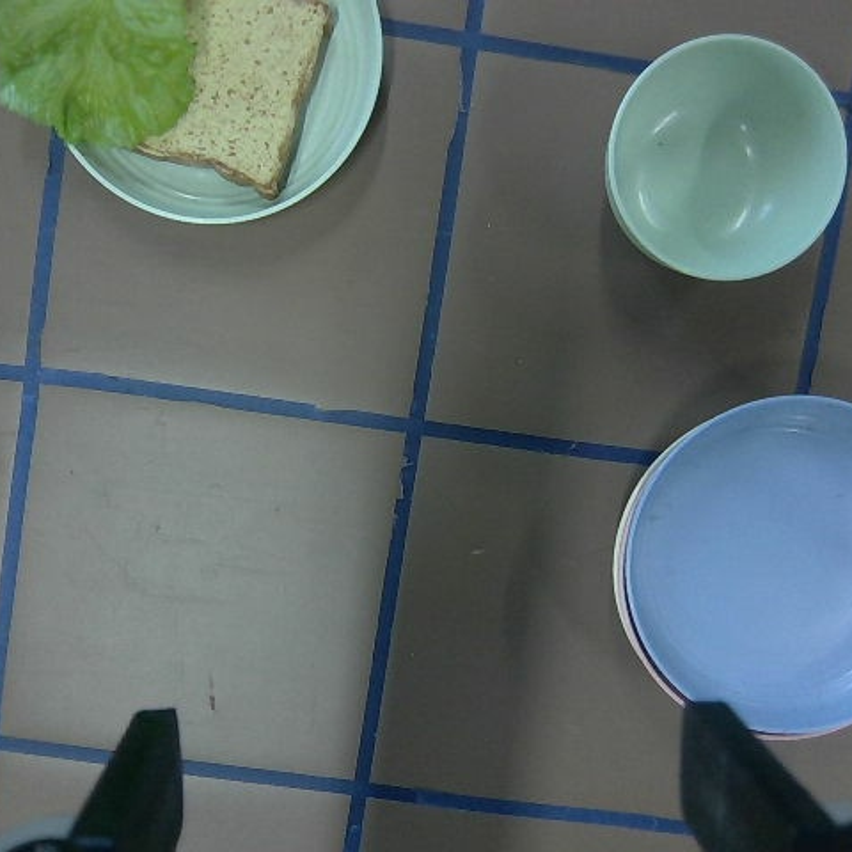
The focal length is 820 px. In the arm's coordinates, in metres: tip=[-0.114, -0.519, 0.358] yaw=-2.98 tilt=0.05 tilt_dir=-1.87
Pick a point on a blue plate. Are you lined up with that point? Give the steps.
Blue plate: at (776, 577)
Spot straight below the gripper: (369, 482)
Error right in the image ~ 0.260 m
Error up in the image ~ -0.064 m
Image right, in the arm's axes = (cos(yaw), sin(yaw)) = (cos(-2.98), sin(-2.98)) = (-0.987, -0.161)
Image up, in the arm's axes = (-sin(yaw), cos(yaw)) = (0.161, -0.987)
Move = error right * image right + error up * image up = 0.260 * (-0.987, -0.161) + (-0.064) * (0.161, -0.987) = (-0.267, 0.021) m
New position = tip + move = (-0.114, -0.519) + (-0.267, 0.021) = (-0.381, -0.498) m
Length of the move = sqrt((-0.267)**2 + 0.021**2) = 0.268 m
Lined up (within 0.02 m)? 0.268 >= 0.02, so no
